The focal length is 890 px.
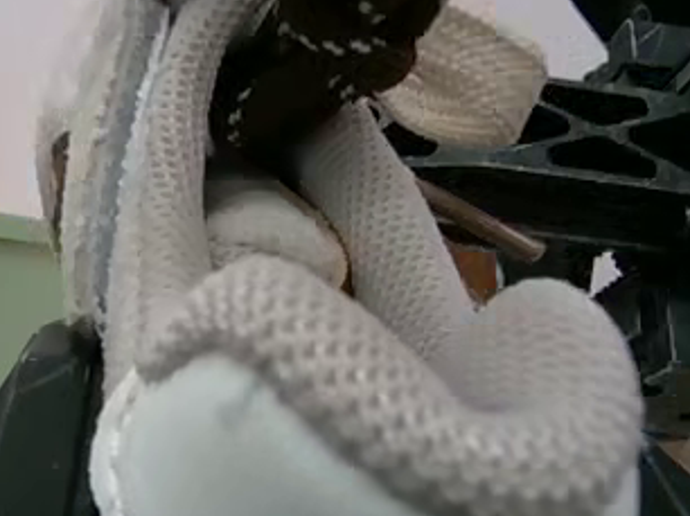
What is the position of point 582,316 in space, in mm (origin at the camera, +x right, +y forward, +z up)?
(18, 70, -4)

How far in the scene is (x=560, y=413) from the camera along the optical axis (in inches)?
2.58

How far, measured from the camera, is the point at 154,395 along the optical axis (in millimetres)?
60

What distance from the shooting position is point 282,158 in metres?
0.08

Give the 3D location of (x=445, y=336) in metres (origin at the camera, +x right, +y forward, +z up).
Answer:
(0.008, 0.071, -0.006)

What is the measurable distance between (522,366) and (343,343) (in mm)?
16

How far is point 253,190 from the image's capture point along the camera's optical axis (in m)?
0.08

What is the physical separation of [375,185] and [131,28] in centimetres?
2.4

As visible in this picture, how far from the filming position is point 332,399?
2.33 inches

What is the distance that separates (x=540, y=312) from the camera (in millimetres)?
70

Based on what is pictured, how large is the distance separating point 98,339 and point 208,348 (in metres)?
0.02

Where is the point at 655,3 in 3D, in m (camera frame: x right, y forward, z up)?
(0.060, 0.186, 0.050)

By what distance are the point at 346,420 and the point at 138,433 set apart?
0.57 inches

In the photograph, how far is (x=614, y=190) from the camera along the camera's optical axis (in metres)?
0.13

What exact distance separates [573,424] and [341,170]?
28mm

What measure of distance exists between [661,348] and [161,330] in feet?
0.32

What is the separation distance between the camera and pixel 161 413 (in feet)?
0.20

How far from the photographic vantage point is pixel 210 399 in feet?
0.20
